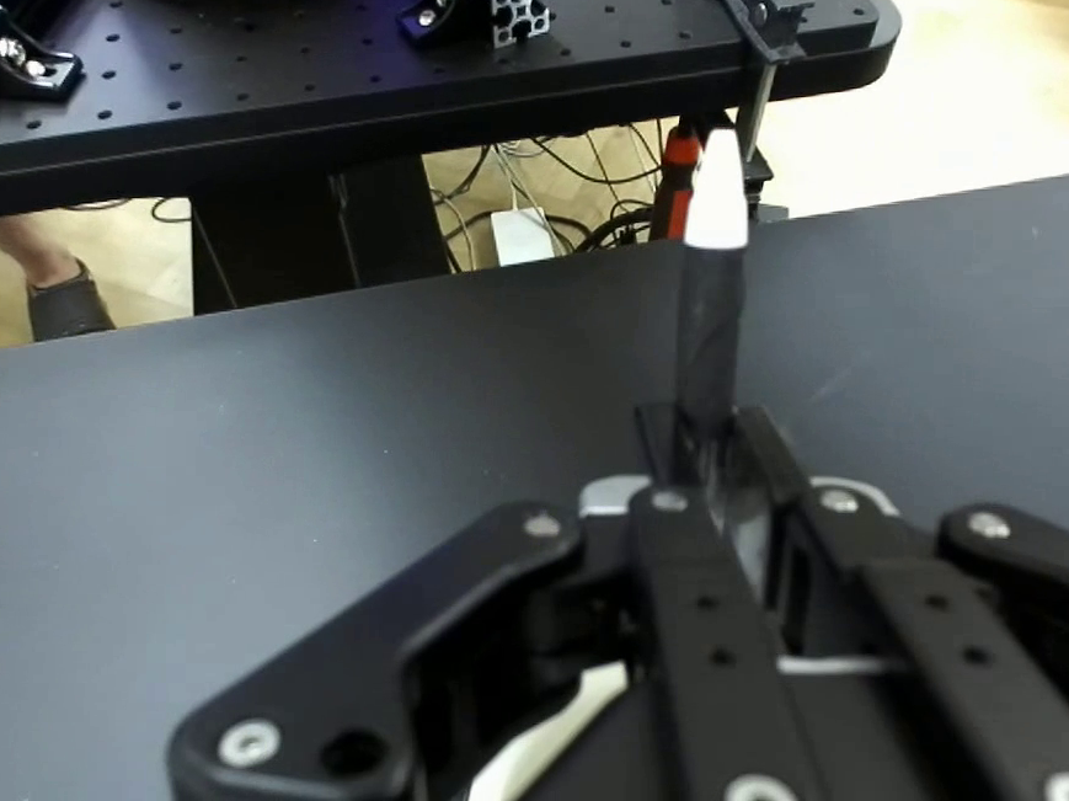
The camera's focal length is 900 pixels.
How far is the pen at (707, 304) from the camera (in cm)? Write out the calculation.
True size ≈ 1.1 cm
Edge pixels: (679, 303), (742, 307)
Size in pixels = √((742 − 679)² + (307 − 303)²) = 63 px
Depth = focal length × true size ÷ size in pixels = 900 × 1.1 ÷ 63 = 15.7 cm
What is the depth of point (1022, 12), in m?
1.953
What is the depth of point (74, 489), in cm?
36.3
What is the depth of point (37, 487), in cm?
36.3
